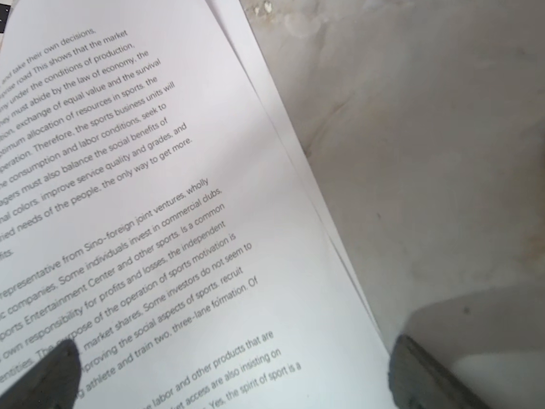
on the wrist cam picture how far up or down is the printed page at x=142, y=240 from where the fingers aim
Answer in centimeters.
Jog 0.3 centimeters up.
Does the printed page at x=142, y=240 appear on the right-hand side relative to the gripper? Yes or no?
No
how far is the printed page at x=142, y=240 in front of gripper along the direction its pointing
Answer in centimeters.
Around 4.5 centimeters forward.
